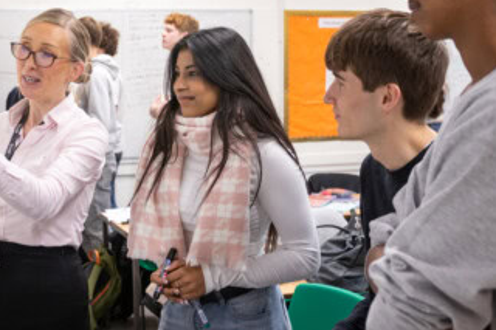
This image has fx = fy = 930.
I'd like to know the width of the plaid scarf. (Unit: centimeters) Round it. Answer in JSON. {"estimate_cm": 35}
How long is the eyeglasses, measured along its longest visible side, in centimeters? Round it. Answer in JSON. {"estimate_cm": 15}
